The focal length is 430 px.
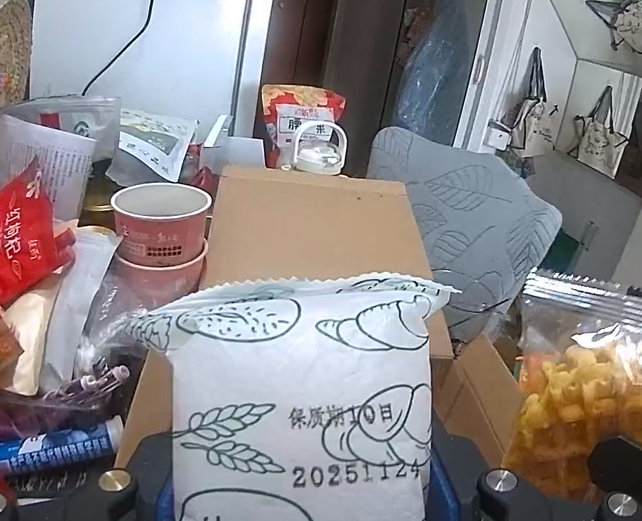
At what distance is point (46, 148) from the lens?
371 millimetres

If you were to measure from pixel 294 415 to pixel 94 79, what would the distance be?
898 mm

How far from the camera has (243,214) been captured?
44.6 centimetres

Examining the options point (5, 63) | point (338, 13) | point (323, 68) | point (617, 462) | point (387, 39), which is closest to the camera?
point (617, 462)

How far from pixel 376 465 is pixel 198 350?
42 mm

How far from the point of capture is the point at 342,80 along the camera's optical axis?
3345mm

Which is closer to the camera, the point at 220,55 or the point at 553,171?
the point at 220,55

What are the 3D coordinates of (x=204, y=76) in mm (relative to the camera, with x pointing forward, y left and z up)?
(823, 239, 388)

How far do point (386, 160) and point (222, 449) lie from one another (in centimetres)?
80.2

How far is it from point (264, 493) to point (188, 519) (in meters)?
0.016

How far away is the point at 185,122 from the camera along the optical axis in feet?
2.426

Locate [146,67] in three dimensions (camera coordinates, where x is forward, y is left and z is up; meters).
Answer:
(0.768, 0.350, 0.398)

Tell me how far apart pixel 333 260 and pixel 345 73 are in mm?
3259

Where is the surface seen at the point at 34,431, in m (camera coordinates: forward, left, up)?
(0.276, 0.233, -0.137)

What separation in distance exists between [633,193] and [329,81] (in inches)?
103.70

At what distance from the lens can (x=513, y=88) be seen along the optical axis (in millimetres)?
1757

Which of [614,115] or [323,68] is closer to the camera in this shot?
[614,115]

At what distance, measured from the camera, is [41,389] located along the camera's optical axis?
11.30 inches

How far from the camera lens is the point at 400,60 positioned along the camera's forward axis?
7.077 ft

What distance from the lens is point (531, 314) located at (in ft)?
0.468

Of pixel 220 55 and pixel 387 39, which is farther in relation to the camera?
pixel 387 39

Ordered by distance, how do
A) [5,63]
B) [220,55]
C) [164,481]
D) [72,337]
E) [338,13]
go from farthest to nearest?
[338,13], [220,55], [5,63], [72,337], [164,481]

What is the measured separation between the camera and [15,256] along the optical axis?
332 millimetres
